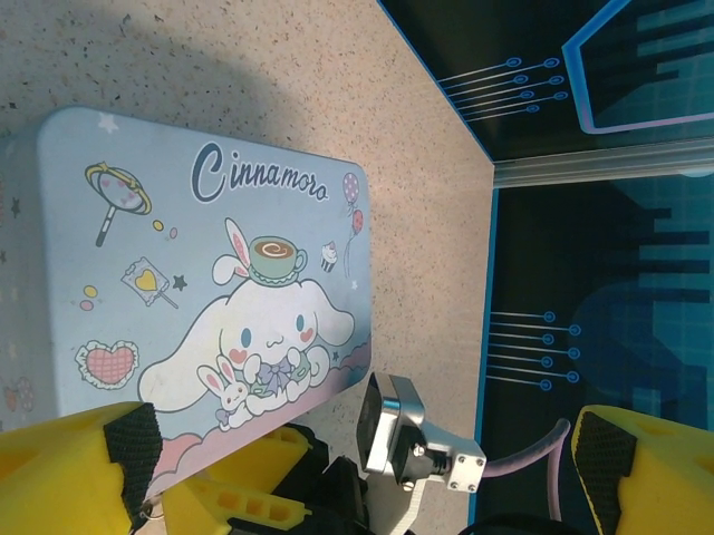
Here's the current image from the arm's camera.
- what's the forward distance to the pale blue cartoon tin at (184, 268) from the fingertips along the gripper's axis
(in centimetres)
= 7
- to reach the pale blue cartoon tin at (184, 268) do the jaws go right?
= No.
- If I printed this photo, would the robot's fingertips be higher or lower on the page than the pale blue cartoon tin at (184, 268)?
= Lower.
